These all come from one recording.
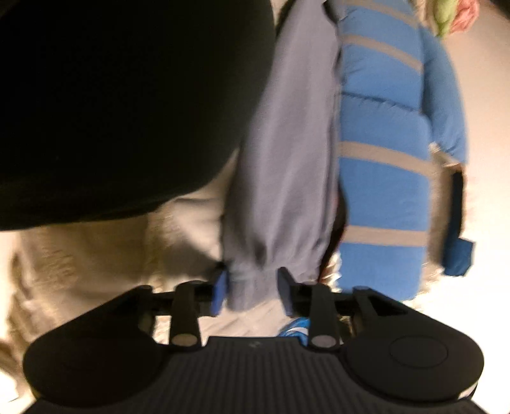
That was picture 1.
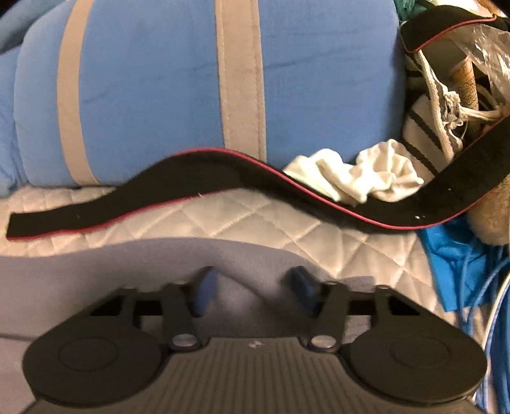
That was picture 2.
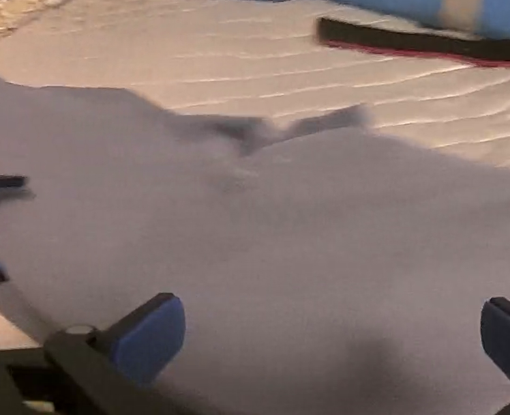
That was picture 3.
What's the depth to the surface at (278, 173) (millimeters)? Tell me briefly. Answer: 302 mm, roughly.
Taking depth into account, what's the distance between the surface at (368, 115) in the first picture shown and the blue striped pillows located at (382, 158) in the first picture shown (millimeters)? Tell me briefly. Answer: Just about 133 mm.
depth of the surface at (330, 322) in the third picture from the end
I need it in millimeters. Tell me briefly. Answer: Roughly 65 mm from the viewpoint.
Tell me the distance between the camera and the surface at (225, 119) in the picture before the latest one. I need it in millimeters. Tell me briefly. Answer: Around 211 mm.
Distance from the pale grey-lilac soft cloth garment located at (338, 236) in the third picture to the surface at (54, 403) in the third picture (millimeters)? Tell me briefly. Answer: Roughly 205 mm in a straight line.
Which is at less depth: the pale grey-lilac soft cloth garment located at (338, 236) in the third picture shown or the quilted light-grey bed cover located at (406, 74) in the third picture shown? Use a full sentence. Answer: The closer one is the pale grey-lilac soft cloth garment.
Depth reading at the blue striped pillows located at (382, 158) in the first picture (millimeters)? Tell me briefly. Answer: Estimated at 553 mm.
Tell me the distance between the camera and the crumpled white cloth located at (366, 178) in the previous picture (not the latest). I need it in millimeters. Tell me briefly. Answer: Roughly 175 mm from the viewpoint.
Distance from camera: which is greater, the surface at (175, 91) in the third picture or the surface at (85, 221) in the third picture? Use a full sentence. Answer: The surface at (175, 91) in the third picture sits farther back.
